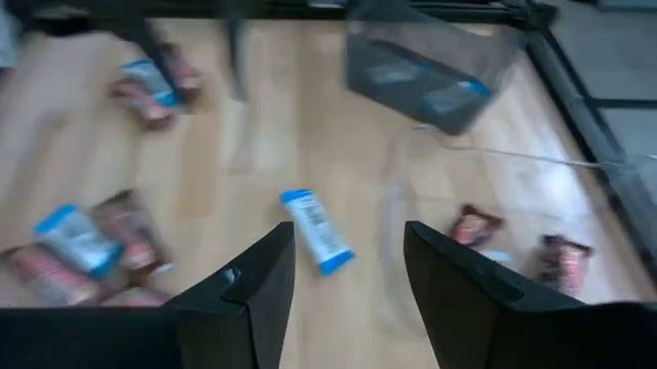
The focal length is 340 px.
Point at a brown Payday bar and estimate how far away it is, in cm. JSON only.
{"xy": [475, 226], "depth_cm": 32.7}
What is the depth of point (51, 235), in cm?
30.6
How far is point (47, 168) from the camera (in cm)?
35.7
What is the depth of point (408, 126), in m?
0.42
